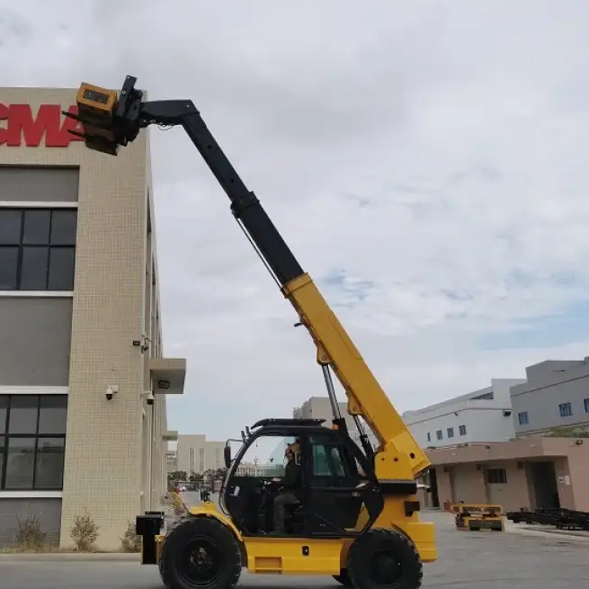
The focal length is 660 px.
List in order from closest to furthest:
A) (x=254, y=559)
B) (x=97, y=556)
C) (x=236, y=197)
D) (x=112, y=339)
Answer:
(x=254, y=559), (x=236, y=197), (x=97, y=556), (x=112, y=339)

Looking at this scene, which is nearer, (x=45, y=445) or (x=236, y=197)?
(x=236, y=197)

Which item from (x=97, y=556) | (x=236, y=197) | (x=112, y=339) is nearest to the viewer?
(x=236, y=197)

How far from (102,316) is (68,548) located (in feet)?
17.9

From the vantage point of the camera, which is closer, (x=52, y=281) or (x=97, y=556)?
(x=97, y=556)

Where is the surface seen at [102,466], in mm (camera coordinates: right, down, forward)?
(-4520, 4033, 15564)

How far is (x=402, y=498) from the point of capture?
9.07m

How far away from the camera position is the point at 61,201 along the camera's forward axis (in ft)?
57.2

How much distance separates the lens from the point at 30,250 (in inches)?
673

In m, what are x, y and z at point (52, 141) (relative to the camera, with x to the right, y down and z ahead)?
(-6.39, -4.04, 17.46)

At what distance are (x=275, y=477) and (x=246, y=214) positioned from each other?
12.7 ft

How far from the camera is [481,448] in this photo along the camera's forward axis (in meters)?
39.3

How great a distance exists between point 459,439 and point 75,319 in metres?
60.2

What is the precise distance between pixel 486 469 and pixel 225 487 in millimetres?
35448

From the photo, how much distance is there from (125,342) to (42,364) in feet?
6.86

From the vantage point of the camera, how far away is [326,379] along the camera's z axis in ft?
32.4

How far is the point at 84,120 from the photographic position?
31.8ft

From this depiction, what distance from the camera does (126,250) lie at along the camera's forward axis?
17119 millimetres

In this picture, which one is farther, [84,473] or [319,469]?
[84,473]

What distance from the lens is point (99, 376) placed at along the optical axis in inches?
636

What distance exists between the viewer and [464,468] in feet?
143

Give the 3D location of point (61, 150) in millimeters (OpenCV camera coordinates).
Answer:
(-6163, -3806, 17495)

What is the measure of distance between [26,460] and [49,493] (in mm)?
980
